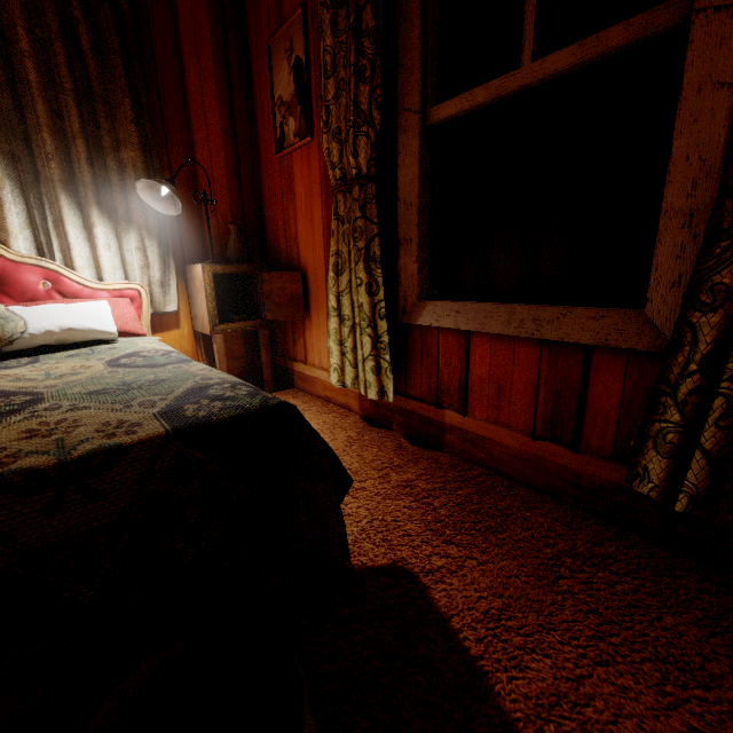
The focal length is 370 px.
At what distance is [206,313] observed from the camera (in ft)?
7.48

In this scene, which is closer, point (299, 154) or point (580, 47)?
point (580, 47)

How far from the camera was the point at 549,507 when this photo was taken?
1.32 m

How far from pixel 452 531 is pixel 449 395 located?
0.62m

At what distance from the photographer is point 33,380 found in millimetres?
1214

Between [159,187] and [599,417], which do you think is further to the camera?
[159,187]

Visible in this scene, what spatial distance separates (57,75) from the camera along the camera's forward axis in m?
1.87

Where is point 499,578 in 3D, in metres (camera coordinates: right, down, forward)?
(0.37, 0.59, 1.02)

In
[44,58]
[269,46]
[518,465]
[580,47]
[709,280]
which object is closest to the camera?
[709,280]

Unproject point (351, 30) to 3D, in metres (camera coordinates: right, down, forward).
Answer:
(-0.06, -1.37, 1.49)

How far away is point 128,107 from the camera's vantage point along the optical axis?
2027 millimetres

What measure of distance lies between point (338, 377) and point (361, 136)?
1.14 metres

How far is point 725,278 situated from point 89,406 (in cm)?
152

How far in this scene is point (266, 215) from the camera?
2.65 m

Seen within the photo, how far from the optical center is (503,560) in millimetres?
1084

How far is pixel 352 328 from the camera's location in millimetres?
1900

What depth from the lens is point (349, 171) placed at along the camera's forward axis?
170cm

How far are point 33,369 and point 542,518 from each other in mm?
1952

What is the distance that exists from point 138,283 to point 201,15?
69.0 inches

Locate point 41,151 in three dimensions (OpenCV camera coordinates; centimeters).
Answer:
(-166, -110, 188)

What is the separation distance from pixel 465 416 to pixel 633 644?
897mm

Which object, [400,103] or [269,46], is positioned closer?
[400,103]

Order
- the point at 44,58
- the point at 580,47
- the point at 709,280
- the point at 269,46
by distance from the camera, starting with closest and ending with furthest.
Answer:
1. the point at 709,280
2. the point at 580,47
3. the point at 44,58
4. the point at 269,46
